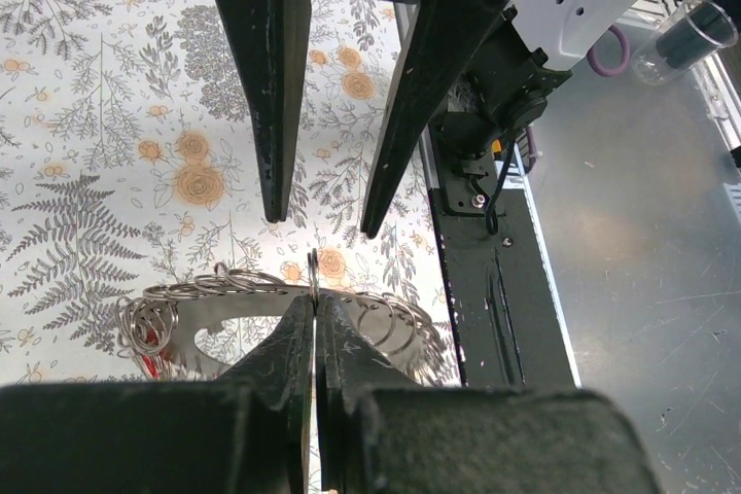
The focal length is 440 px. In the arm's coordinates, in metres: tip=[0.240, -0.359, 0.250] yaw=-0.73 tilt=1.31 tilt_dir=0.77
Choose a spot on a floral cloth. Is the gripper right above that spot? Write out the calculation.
Floral cloth: pixel (75, 198)
Going straight down, the gripper lands at: (253, 392)
Error right in the image ~ -0.162 m
Error up in the image ~ 0.153 m
Image right, in the arm's axes = (cos(yaw), sin(yaw)) = (cos(-0.73), sin(-0.73)) = (0.745, -0.667)
Image up, in the arm's axes = (-sin(yaw), cos(yaw)) = (0.667, 0.745)
Move = error right * image right + error up * image up = -0.162 * (0.745, -0.667) + 0.153 * (0.667, 0.745) = (-0.019, 0.222) m
Target = tip + move = (0.240, -0.359) + (-0.019, 0.222) = (0.221, -0.137) m
Length of the move = sqrt((-0.019)**2 + 0.222**2) = 0.223 m
Lined up (within 0.02 m)? 0.223 >= 0.02, so no
